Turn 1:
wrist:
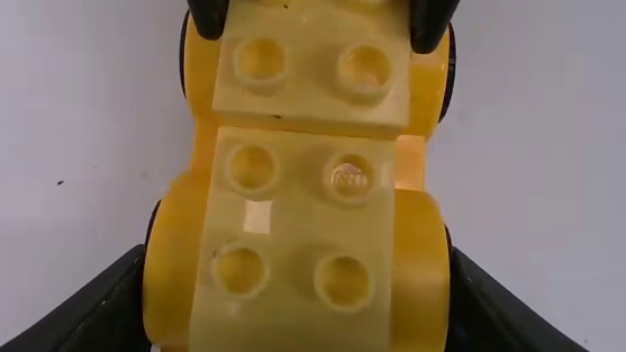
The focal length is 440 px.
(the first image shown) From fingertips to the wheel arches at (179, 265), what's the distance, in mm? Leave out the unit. 29
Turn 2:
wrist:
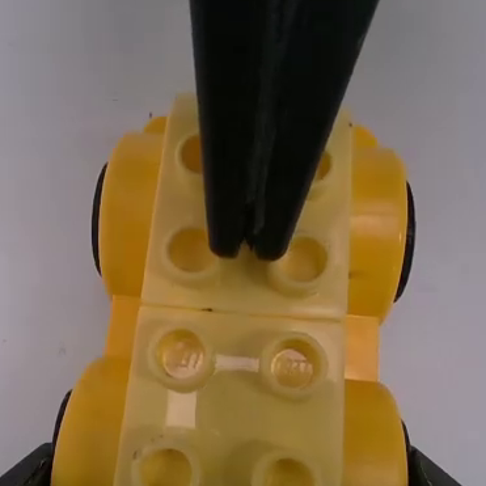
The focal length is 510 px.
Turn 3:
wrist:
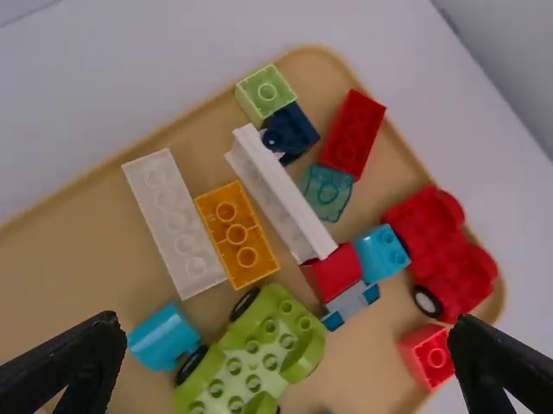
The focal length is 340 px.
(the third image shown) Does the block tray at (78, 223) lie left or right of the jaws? left
